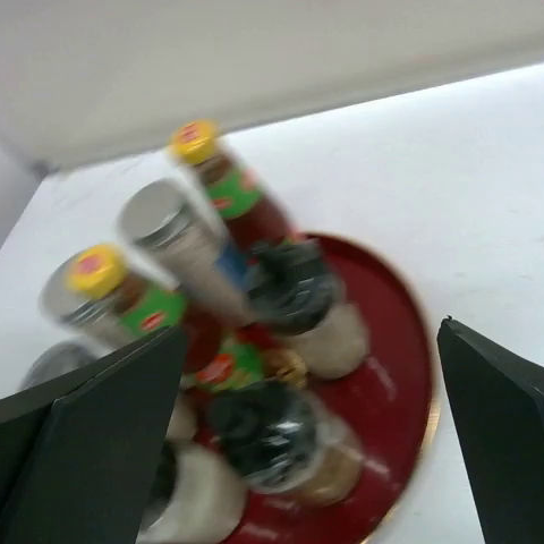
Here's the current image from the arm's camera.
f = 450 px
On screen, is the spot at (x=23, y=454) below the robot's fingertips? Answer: yes
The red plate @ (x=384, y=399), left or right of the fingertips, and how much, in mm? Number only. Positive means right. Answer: +52
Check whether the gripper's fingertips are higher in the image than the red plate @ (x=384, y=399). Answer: yes
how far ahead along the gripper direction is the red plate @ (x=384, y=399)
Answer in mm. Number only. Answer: 68
